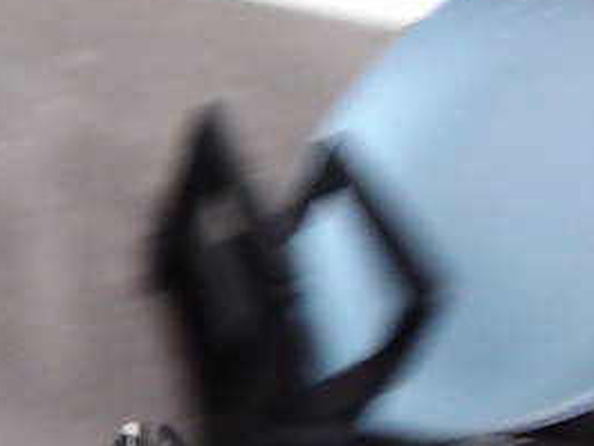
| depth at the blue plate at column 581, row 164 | 37.7 cm |
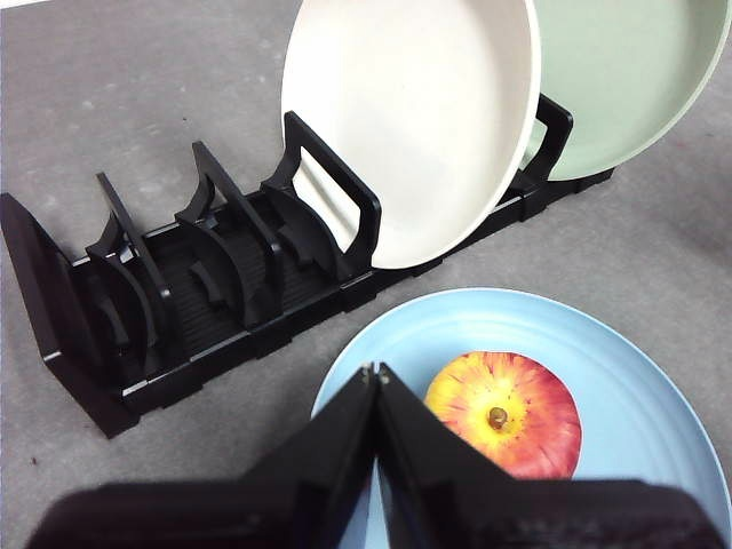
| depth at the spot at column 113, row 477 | 26.6 cm |
